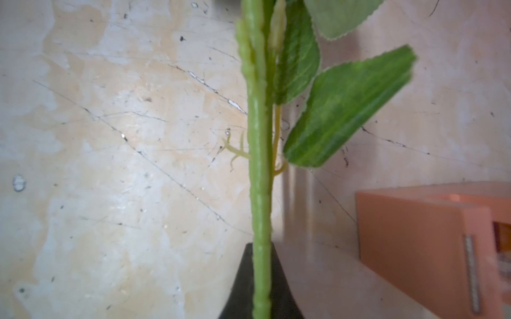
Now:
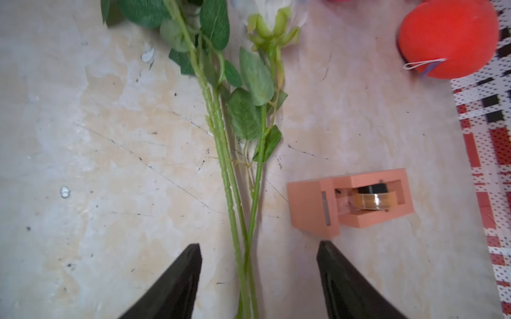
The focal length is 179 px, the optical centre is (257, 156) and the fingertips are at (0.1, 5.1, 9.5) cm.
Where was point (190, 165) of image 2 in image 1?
[199, 152]
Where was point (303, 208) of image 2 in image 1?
[392, 244]
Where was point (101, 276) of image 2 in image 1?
[64, 312]
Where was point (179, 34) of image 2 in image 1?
out of view
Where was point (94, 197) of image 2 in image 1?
[58, 194]
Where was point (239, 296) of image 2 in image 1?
out of view
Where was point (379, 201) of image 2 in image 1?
out of view
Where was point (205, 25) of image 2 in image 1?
out of view
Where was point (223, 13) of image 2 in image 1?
out of view
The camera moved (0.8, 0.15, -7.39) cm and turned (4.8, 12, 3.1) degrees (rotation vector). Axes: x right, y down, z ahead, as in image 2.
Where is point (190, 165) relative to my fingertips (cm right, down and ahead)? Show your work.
Same point in image 1: (199, 152)
Lens distortion: small
Corrected for the turn = (199, 152) rotated by (-4.8, -12, -3.1) degrees = (154, 172)
Disparity in x = 154 - 190 = -36 px
Pixels from centre = 154 - 257 = -103 px
Depth = (focal length * move right - pixels from centre * move ahead) / disparity = (179 * 0.8 - (-103) * (-7.39)) / (-36) = (143.2 - 761.17) / (-36) = -617.97 / (-36) = 17.2 cm
Right of the camera: about -6.5 cm
Down from the camera: about 0.7 cm
Offset = (right, down, depth) - fingertips = (-6.5, 0.7, 17.2) - (0.1, 5.1, 9.5) = (-6.6, -4.4, 7.7) cm
Is that point where the fingertips would close? no
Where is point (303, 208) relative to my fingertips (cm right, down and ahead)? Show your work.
Same point in image 1: (392, 244)
Lens distortion: small
Corrected for the turn = (392, 244) rotated by (-4.8, -12, -3.1) degrees = (349, 245)
Disparity in x = 349 - 303 = 46 px
Pixels from centre = 349 - 257 = 92 px
Depth = (focal length * move right - pixels from centre * move ahead) / disparity = (179 * 0.8 - 92 * (-7.39)) / 46 = (143.2 - (-679.88)) / 46 = 823.08 / 46 = 17.9 cm
Right of the camera: about 4.6 cm
Down from the camera: about 4.8 cm
Offset = (right, down, depth) - fingertips = (4.6, 4.8, 17.9) - (0.1, 5.1, 9.5) = (4.5, -0.3, 8.4) cm
Is that point where the fingertips would close? no
